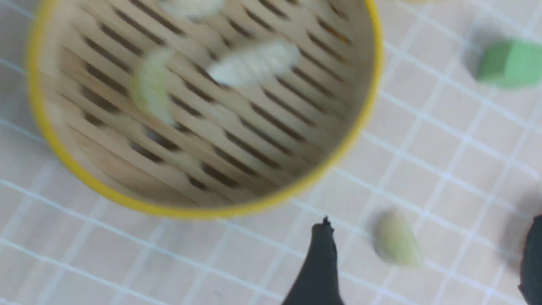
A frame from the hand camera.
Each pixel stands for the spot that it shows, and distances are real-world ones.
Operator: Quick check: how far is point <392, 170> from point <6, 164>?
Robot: Measured in 3D, the distance from point <392, 170> to point <6, 164> is 29.7 cm.
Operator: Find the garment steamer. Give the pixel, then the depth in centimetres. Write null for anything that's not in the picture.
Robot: null
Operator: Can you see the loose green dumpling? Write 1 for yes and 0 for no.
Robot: 1
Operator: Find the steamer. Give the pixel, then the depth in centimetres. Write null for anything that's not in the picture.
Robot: <203, 212>, 24.4 cm
